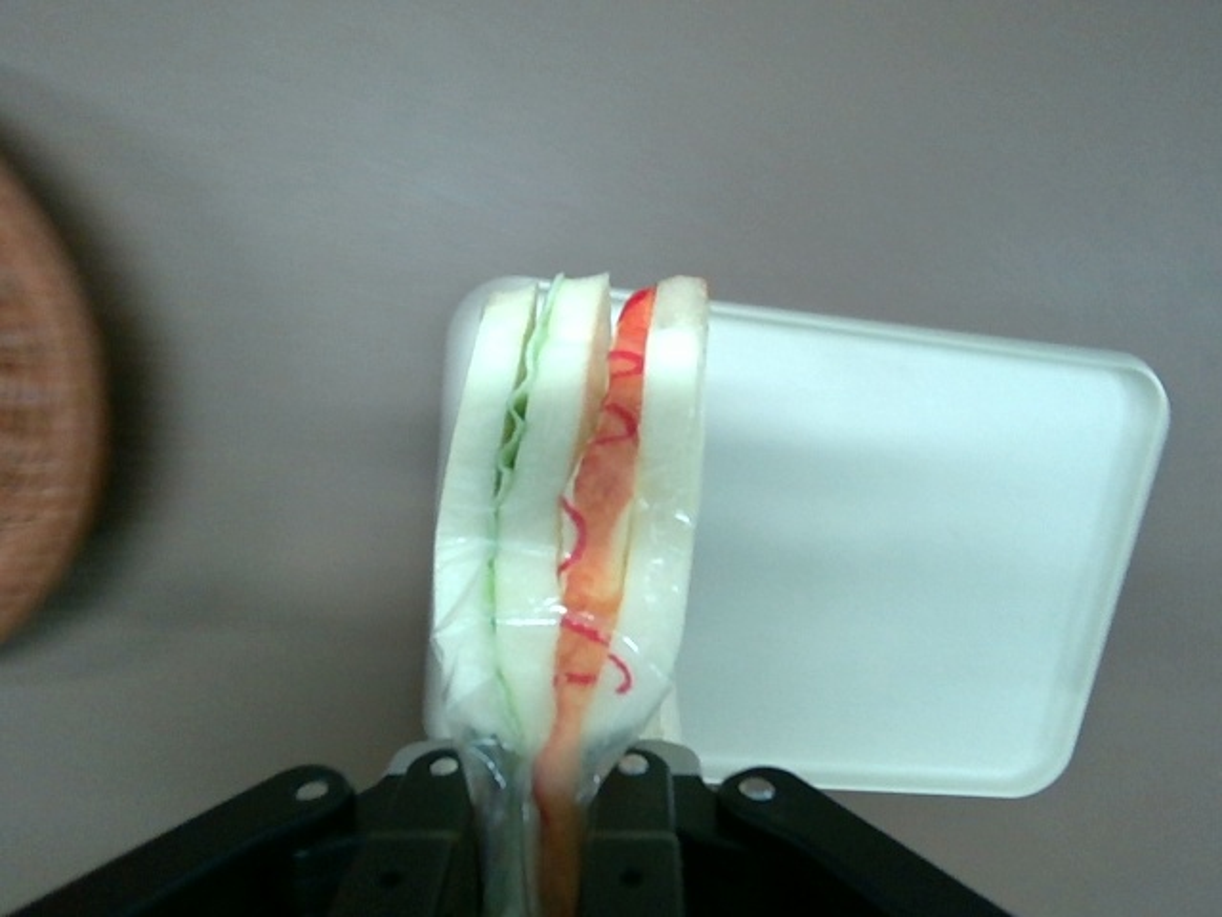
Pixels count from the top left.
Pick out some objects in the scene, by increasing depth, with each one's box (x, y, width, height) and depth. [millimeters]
brown wicker basket: [0, 162, 105, 480]; 299 mm
white plastic tray: [664, 304, 505, 493]; 403 mm

